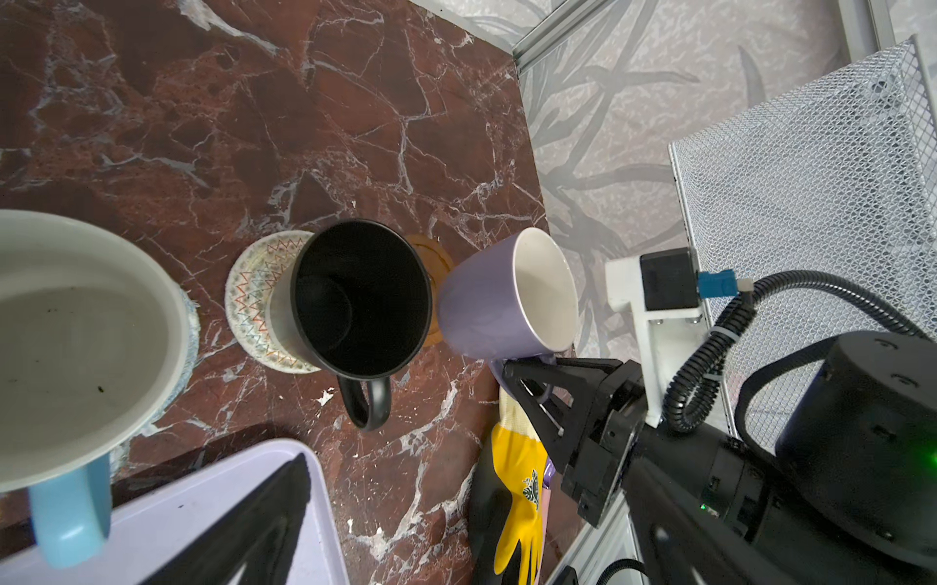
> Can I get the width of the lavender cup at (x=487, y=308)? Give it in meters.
approximately 0.079 metres
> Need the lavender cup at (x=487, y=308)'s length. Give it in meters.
approximately 0.116 metres
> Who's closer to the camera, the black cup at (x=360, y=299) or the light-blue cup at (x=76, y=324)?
the light-blue cup
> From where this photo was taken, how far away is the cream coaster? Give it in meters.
approximately 0.241 metres
